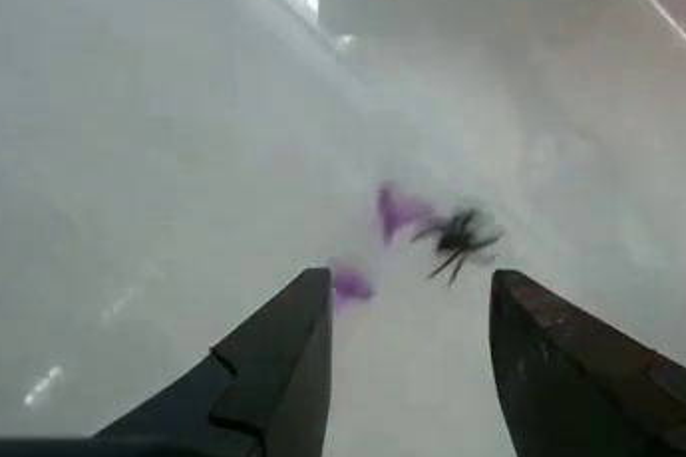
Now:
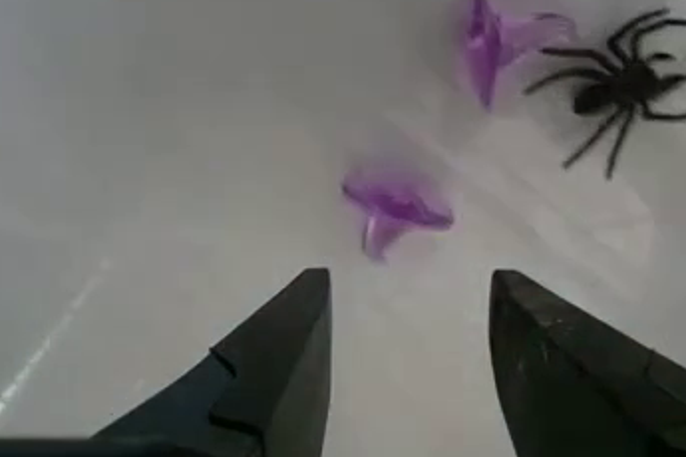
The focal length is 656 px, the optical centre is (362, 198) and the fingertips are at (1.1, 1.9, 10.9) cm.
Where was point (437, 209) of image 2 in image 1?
[367, 288]
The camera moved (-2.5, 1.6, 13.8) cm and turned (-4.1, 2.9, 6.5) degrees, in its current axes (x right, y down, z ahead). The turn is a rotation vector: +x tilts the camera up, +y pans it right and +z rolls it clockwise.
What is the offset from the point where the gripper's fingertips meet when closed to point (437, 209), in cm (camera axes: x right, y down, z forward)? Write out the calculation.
Match in image 1: (367, 288)
Lens distortion: small
With the camera's turn undone = (367, 288) rotated by (4.1, -2.9, -6.5) degrees = (341, 241)
Disparity in x = 341 - 437 = -96 px
Pixels from centre = 341 - 362 = -21 px
Depth = (focal length * move right - pixels from centre * move ahead) / disparity = (656 * (-2.5) - (-21) * 13.8) / (-96) = (-1640 - (-289.8)) / (-96) = -1350.2 / (-96) = 14.1 cm
Right of the camera = (x - centre x) * depth / focal length = (437 - 362) * 14.1 / 656 = 1.6 cm
Down from the camera = (y - centre y) * depth / focal length = (209 - 198) * 14.1 / 656 = 0.2 cm
Offset = (right, down, depth) - fingertips = (1.6, 0.2, 14.1) - (1.1, 1.9, 10.9) = (0.5, -1.7, 3.2) cm
Between the fingers? no
